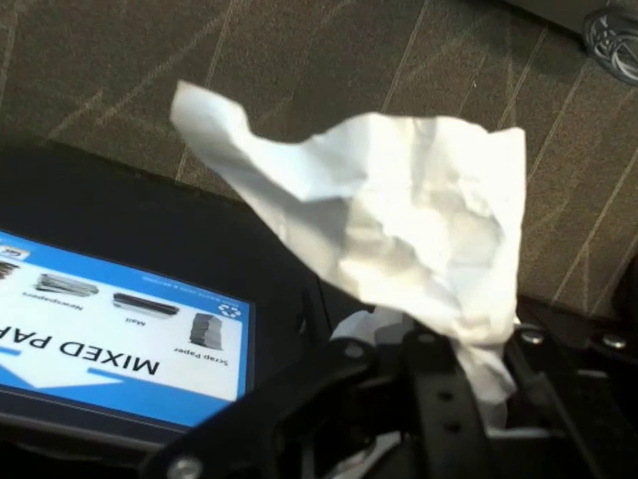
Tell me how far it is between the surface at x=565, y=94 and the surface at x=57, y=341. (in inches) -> about 37.3 in
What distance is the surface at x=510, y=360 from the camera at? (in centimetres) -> about 13.2 cm
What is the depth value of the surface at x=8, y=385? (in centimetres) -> about 33.8 cm
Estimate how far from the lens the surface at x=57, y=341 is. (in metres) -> about 0.393 m
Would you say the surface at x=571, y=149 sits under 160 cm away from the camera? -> yes
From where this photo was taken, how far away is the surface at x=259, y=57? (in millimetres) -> about 891 mm
